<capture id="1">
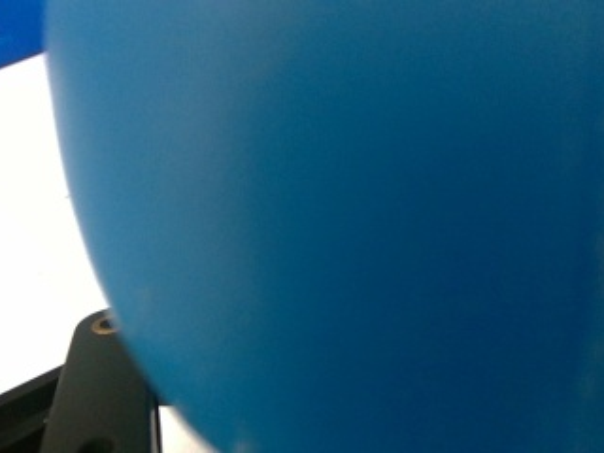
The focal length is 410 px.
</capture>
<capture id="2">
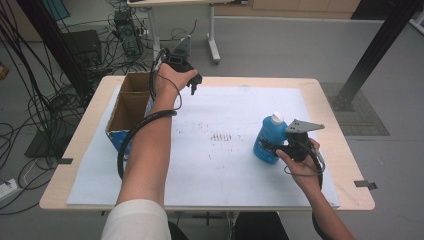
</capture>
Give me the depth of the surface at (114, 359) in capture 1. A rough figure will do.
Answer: ~8 cm
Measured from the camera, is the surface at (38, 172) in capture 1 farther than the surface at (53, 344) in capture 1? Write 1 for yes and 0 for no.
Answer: 1
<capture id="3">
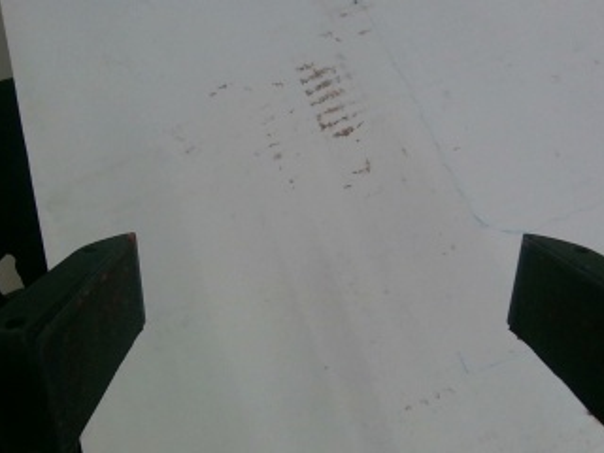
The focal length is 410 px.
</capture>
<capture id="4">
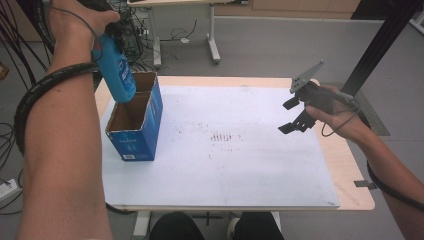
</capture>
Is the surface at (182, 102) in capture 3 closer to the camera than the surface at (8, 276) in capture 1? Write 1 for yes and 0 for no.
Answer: 0
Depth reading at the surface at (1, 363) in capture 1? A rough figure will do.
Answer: ~17 cm
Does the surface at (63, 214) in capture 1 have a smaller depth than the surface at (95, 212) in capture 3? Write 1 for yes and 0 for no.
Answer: 1
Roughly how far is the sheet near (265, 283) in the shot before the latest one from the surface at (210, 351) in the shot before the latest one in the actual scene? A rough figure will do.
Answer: ~6 cm
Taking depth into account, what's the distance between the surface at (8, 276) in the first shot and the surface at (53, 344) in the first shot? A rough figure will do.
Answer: ~5 cm
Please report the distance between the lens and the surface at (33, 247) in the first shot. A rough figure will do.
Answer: ~21 cm
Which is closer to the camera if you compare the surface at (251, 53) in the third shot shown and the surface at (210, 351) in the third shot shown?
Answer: the surface at (210, 351) in the third shot shown
